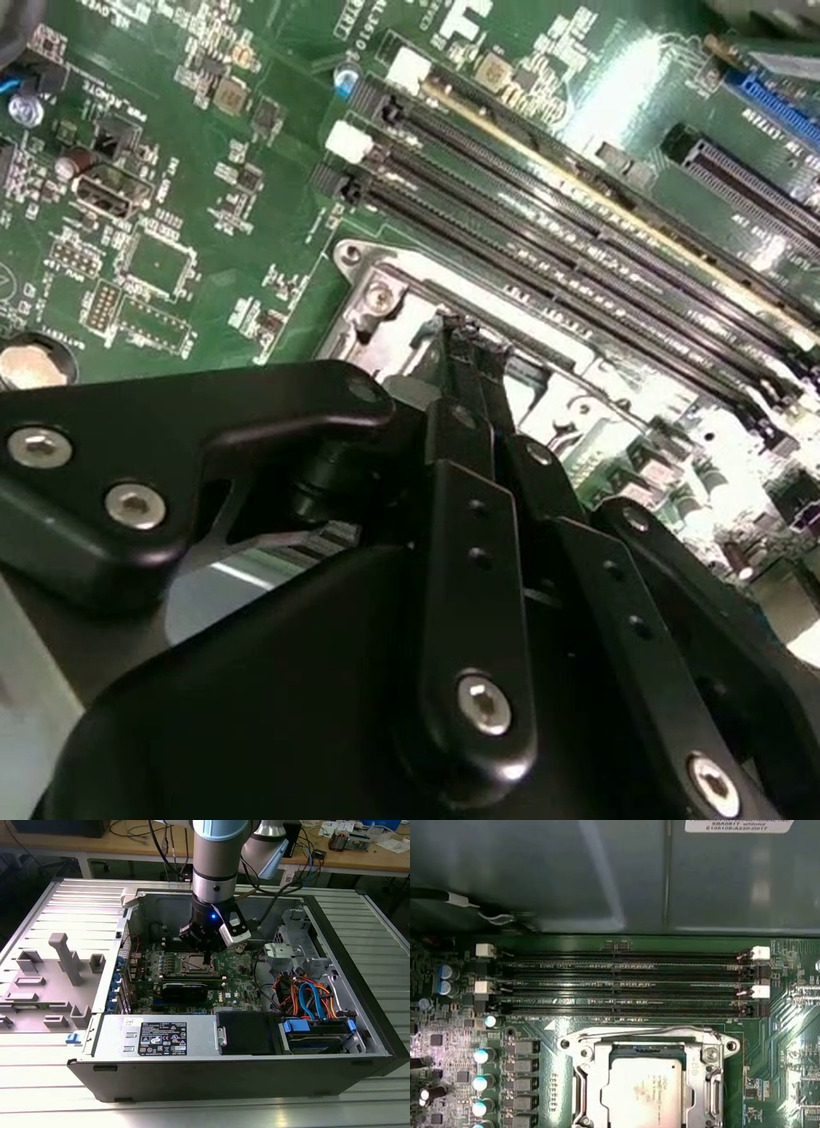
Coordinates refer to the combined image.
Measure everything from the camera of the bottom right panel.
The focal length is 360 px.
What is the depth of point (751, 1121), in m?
0.201
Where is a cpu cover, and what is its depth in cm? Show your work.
Position in the image: (711, 1082)
Opposite edges: (572, 1094), (723, 1096)
Size in the image = sqrt((723 - 572)^2 + (1096 - 1094)^2) = 151 px
Real size ≈ 8.3 cm
Distance from the camera = focal length * real size / size in the image = 360 * 8.3 / 151 = 19.8 cm
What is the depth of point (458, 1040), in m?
0.204
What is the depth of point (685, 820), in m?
0.100
